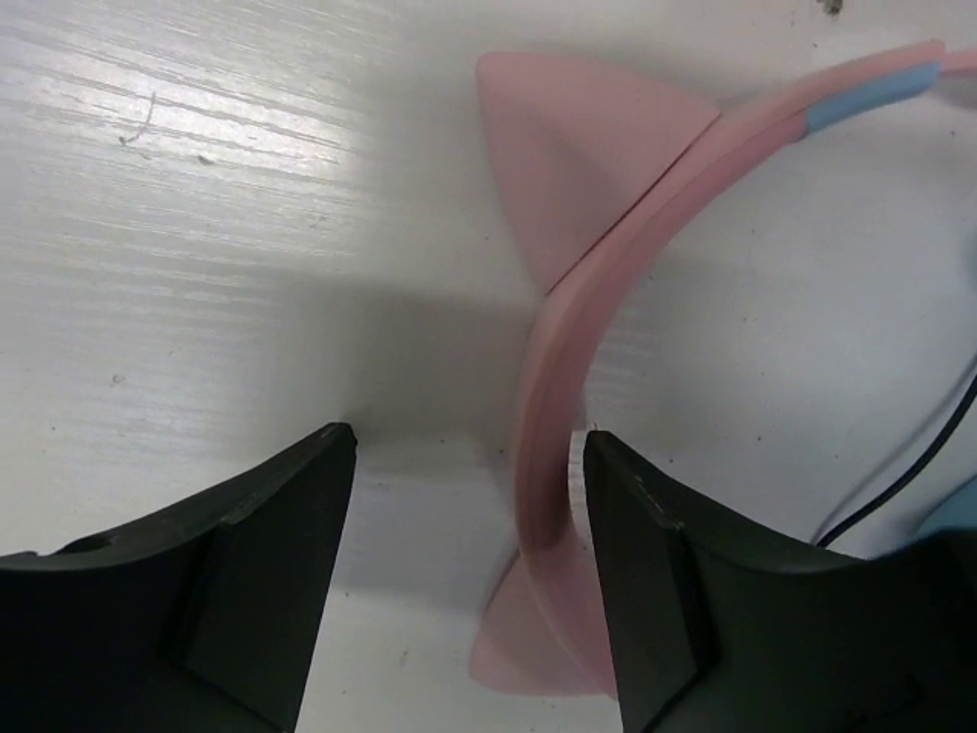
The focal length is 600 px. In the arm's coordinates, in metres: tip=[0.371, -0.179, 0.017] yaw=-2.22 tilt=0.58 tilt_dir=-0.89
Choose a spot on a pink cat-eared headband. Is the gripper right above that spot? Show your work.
Pink cat-eared headband: at (550, 382)
Going straight down, the gripper lands at: (461, 428)
Offset right in the picture: about 0.018 m
Offset up in the picture: about 0.018 m
Picture right, in the arm's axes = (cos(yaw), sin(yaw)) = (cos(-2.22), sin(-2.22)) = (-0.605, -0.797)
Picture up, in the arm's axes = (-sin(yaw), cos(yaw)) = (0.797, -0.605)
Move = offset right * picture right + offset up * picture up = 0.018 * (-0.605, -0.797) + 0.018 * (0.797, -0.605) = (0.003, -0.025) m
Target = tip + move = (0.371, -0.179) + (0.003, -0.025) = (0.374, -0.204) m
Distance to move = sqrt(0.003^2 + (-0.025)^2) = 0.025 m
Lined up (within 0.02 m)? 0.025 >= 0.02, so no
